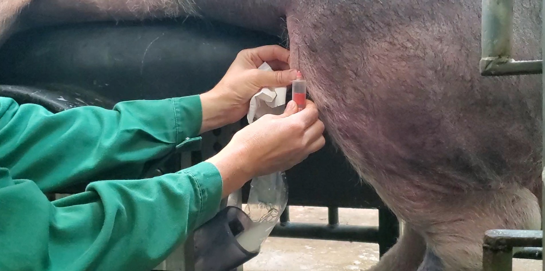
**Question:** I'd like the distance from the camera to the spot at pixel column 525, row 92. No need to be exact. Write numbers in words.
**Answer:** ninety-eight centimetres

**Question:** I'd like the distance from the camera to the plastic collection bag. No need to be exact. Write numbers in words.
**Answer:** one hundred thirty-one centimetres

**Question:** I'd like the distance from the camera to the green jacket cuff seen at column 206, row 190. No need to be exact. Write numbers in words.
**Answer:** ninety-nine centimetres

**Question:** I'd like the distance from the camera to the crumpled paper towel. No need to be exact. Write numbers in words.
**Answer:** one hundred nineteen centimetres

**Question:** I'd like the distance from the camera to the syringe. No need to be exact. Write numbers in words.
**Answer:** one hundred twelve centimetres

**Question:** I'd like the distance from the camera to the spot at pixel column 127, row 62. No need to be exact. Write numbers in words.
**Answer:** one hundred twenty-eight centimetres

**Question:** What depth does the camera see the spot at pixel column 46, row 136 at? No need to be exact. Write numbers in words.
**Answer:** one hundred fifteen centimetres

